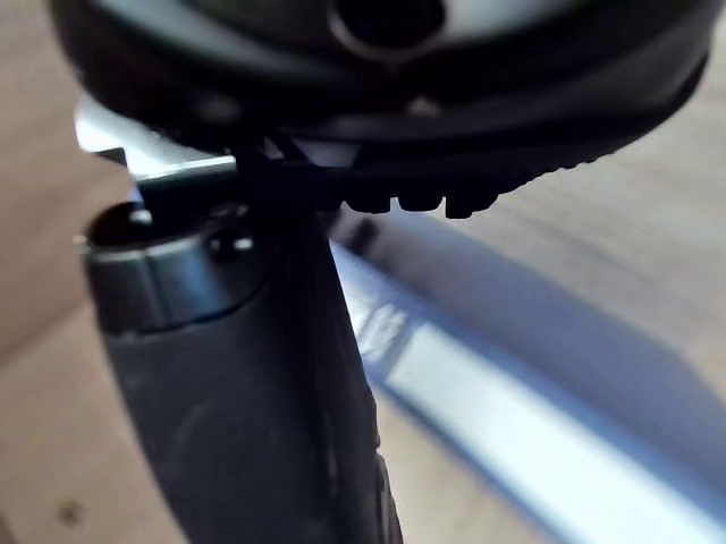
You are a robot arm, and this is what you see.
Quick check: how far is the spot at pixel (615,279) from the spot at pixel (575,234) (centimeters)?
4.6
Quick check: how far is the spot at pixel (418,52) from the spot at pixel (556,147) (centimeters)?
3.1
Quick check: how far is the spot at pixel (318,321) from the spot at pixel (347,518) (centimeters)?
4.1
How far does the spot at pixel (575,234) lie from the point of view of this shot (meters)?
0.282
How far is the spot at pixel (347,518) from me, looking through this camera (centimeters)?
6.9
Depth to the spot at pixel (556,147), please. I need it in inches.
2.4
